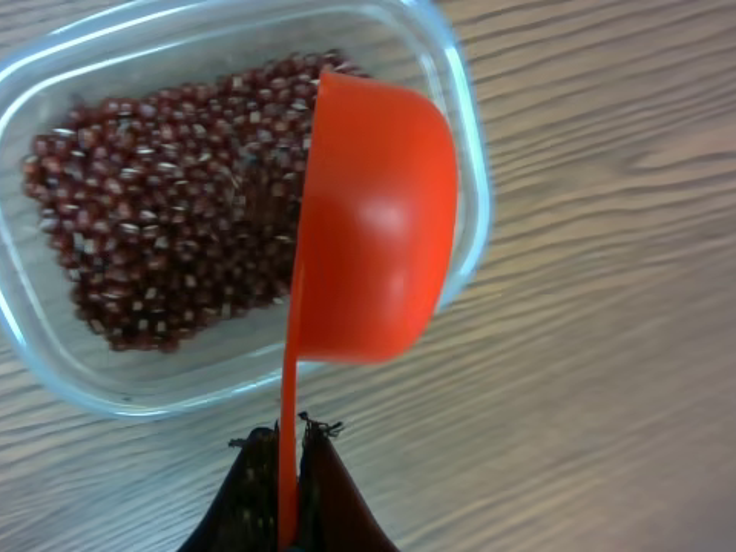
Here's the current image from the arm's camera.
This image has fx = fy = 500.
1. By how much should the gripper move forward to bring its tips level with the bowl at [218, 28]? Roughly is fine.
14 centimeters
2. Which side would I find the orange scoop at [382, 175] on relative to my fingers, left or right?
right
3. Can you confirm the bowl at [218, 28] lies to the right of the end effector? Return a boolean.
false
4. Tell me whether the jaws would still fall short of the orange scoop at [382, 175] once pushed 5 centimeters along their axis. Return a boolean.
false
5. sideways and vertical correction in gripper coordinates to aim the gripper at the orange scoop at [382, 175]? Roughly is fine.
right by 2 centimeters; up by 5 centimeters
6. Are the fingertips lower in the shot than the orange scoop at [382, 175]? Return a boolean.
true
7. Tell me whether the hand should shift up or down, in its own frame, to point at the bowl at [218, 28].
up
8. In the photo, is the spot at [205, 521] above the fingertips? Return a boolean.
false
